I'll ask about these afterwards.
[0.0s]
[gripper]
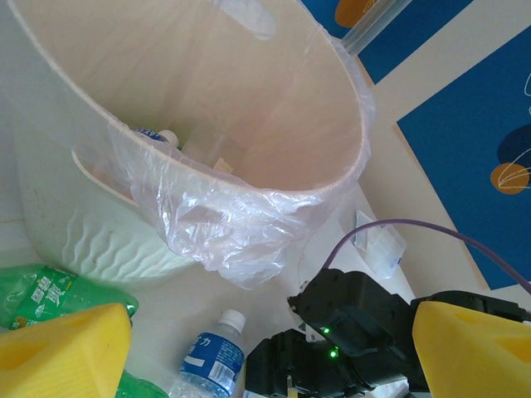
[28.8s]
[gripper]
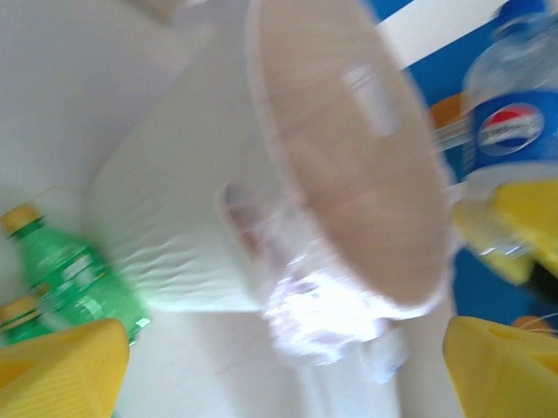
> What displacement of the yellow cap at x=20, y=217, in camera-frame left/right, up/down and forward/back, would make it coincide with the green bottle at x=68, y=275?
Right by 41 mm, down by 50 mm and forward by 1 mm
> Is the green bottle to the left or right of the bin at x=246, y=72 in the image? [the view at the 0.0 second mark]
Left
